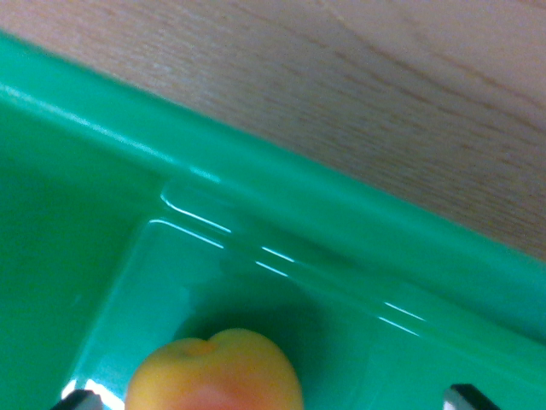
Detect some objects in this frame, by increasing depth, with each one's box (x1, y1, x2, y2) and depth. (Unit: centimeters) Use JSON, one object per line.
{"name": "orange peach", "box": [125, 329, 303, 410], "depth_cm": 17.2}
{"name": "green plastic bin", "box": [0, 36, 546, 410], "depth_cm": 21.6}

